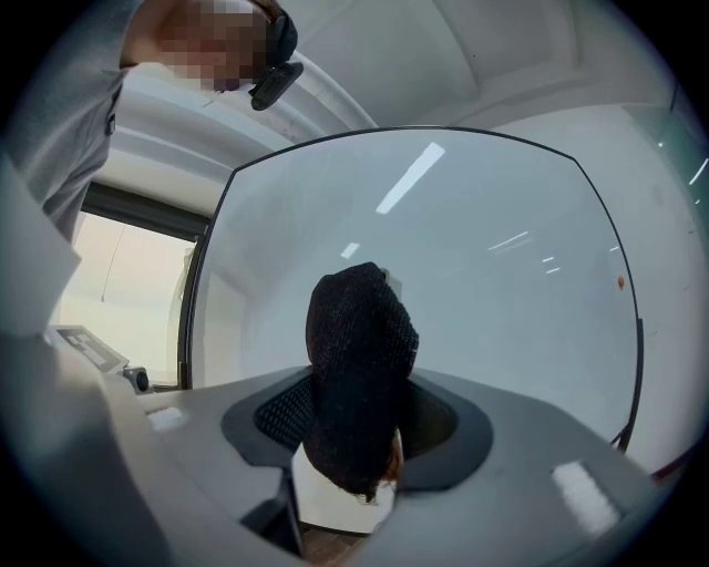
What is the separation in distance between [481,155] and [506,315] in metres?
0.363

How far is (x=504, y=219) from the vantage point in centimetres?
23.4

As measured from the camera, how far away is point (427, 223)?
254 mm

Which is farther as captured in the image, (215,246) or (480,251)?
(215,246)

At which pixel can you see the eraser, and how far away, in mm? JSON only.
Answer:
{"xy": [355, 378], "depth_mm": 82}

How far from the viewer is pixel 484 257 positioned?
22.3cm

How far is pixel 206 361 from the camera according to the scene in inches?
10.14

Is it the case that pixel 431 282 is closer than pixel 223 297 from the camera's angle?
Yes

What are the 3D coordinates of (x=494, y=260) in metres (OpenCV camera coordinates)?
(0.219, -0.035, 0.220)

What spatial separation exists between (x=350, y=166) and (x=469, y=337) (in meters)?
0.384

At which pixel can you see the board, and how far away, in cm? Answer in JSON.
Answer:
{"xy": [499, 278], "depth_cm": 21.1}

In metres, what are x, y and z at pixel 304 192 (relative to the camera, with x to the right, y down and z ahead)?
(-0.107, -0.191, 0.319)

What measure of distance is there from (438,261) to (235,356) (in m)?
0.374

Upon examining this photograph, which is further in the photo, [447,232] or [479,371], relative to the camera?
[447,232]

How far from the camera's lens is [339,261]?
260mm

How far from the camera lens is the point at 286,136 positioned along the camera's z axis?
563mm

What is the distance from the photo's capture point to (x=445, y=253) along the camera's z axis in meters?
0.236

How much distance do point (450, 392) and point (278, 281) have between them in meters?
0.276

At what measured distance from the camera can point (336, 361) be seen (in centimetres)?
8.7
